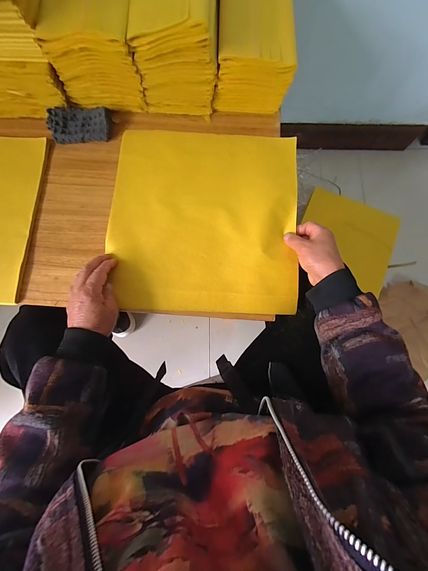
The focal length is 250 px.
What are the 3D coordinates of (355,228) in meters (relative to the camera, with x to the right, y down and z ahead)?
(0.446, -0.180, 0.782)

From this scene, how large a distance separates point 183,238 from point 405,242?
1.150 m

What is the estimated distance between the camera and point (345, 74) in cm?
72.5

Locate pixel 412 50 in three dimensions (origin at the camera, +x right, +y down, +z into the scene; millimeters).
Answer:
(534, -632, 663)

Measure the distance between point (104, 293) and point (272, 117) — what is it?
440 mm

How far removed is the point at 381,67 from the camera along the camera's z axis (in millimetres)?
704

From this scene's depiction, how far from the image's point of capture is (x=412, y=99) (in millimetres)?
773

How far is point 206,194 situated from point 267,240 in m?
0.134

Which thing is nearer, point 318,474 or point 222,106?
point 318,474

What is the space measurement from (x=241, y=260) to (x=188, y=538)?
1.072ft

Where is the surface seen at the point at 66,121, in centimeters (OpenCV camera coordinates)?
(-26.1, -29.2, 44.8)

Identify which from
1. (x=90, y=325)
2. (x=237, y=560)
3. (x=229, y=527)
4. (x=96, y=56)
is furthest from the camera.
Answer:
(x=96, y=56)

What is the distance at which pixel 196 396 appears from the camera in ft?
1.119

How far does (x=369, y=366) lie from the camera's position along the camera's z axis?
29.4 centimetres

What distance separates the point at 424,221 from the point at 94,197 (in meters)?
1.286

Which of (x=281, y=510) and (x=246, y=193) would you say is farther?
(x=246, y=193)

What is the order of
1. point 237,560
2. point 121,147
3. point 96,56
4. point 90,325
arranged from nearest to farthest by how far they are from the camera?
point 237,560
point 90,325
point 96,56
point 121,147

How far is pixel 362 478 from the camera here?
16.7 centimetres

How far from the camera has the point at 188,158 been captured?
446mm

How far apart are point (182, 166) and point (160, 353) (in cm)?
59.6

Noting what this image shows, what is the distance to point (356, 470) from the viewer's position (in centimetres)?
17.3

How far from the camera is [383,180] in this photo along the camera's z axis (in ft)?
3.337

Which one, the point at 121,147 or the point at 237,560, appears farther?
the point at 121,147
